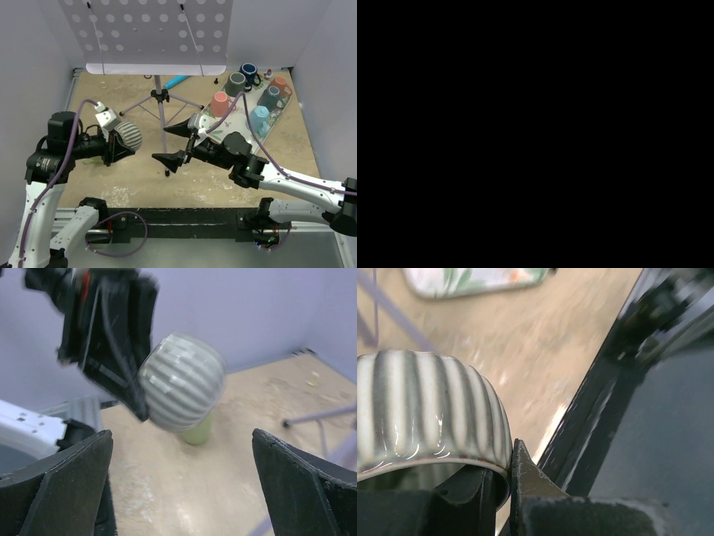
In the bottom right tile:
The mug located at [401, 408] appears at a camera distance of 0.080 m.
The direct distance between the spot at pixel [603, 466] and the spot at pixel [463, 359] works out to 0.339 m.
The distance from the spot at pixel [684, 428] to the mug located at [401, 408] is 0.630 m.
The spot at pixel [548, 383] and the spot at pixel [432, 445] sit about 0.423 m from each other.
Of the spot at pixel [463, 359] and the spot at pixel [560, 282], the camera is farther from the spot at pixel [560, 282].
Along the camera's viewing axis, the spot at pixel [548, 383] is 0.494 m out.
